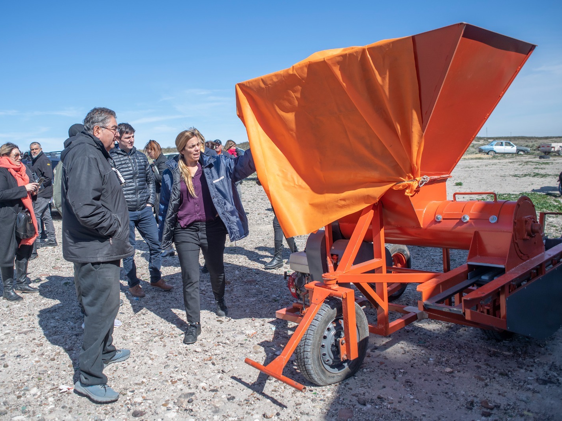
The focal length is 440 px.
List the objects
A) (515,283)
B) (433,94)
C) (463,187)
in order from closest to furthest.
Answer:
1. (433,94)
2. (515,283)
3. (463,187)

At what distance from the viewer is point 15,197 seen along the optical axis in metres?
6.03

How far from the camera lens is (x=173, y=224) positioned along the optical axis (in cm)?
455

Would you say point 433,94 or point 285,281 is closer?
point 433,94

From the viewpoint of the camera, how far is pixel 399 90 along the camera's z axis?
320 cm

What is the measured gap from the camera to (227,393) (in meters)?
3.52

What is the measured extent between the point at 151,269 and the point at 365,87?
4243 mm

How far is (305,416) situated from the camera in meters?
3.17

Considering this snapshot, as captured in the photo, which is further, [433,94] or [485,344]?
[485,344]

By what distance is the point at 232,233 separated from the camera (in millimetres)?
4477

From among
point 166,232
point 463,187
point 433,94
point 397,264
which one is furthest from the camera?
point 463,187

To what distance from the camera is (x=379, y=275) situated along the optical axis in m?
3.67

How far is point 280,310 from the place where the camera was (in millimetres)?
4415

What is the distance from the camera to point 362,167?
140 inches

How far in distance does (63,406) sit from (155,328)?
1557 millimetres

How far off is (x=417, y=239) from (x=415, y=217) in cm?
32

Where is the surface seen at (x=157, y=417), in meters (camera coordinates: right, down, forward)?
(-0.93, 1.55, 3.26)

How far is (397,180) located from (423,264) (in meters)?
3.94

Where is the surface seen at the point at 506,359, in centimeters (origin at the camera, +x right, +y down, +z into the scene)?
(197, 130, 385)

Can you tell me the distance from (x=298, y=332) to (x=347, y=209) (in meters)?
1.07

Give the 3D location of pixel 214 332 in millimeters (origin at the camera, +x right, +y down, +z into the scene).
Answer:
(-728, 1325, 4759)

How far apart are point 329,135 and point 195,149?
5.10 ft

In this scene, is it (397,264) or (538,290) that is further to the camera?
(397,264)
